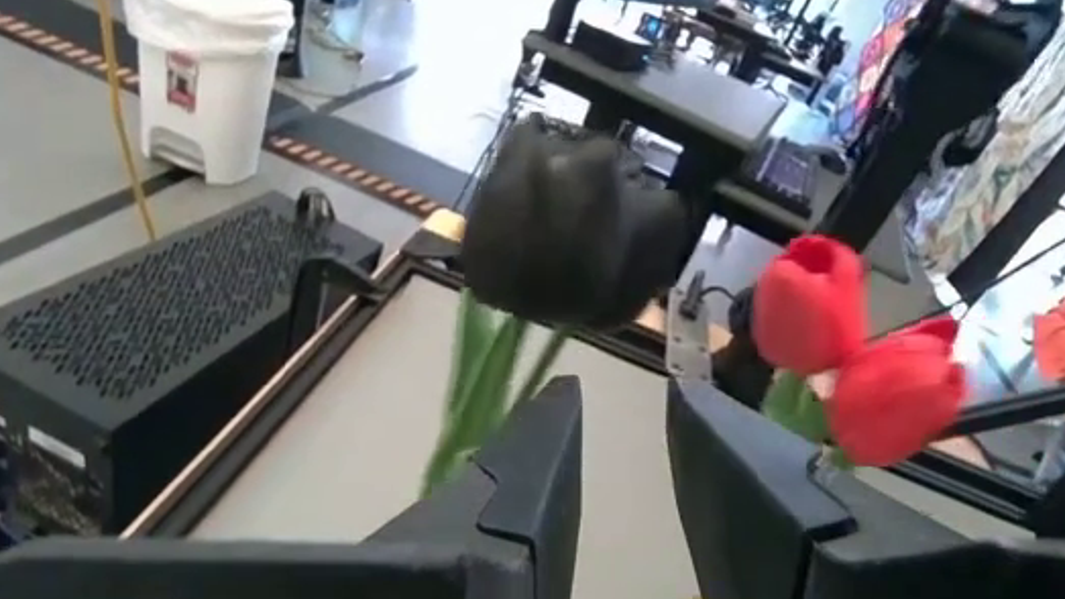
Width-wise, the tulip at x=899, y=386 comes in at 41 mm.
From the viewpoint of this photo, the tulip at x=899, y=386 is 179 mm away.
